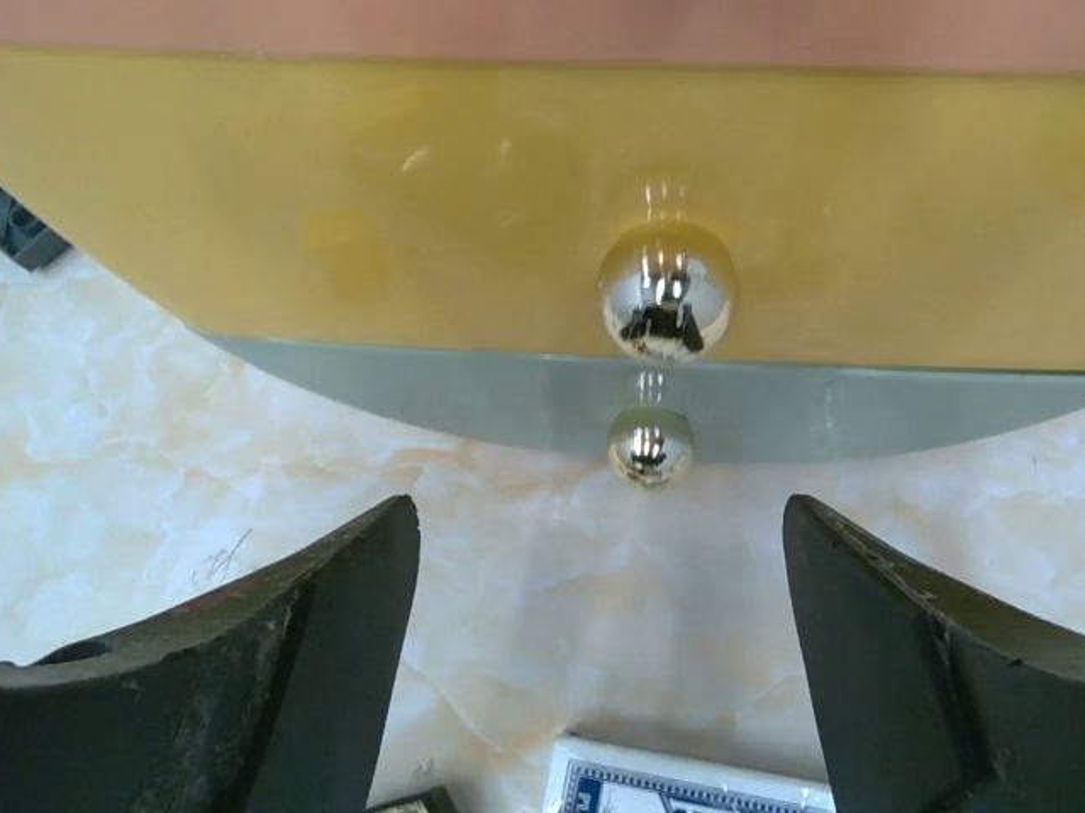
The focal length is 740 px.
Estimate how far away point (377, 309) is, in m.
0.145
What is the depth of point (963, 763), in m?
0.075
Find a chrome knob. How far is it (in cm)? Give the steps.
Location: (667, 288)
Edge pixels: (667, 222), (667, 363)
Apparent size = 363 - 222 = 141 px
Real size: about 2.2 cm
Distance from the camera = focal length * real size / apparent size = 740 * 2.2 / 141 = 11.5 cm
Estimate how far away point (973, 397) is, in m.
0.160
